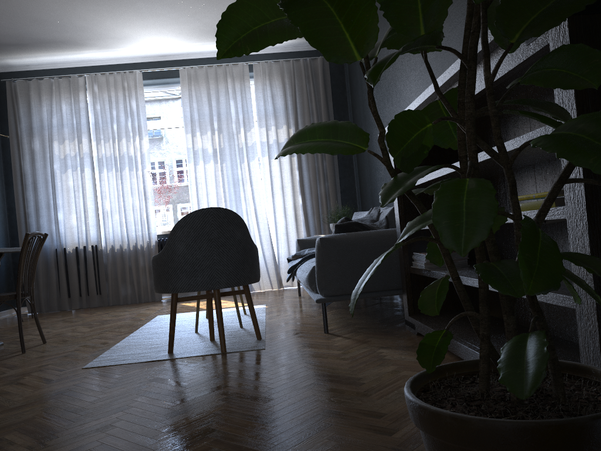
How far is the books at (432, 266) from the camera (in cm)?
279.7
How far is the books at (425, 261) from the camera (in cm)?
279.8
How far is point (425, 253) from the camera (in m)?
2.783
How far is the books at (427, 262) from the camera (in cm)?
279.9
